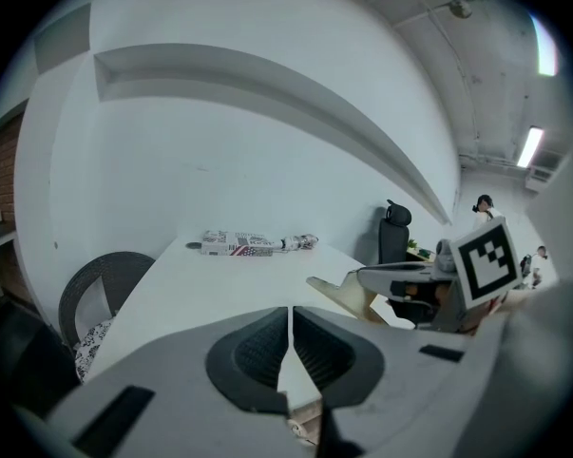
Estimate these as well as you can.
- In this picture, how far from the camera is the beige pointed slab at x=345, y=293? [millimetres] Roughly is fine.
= 207
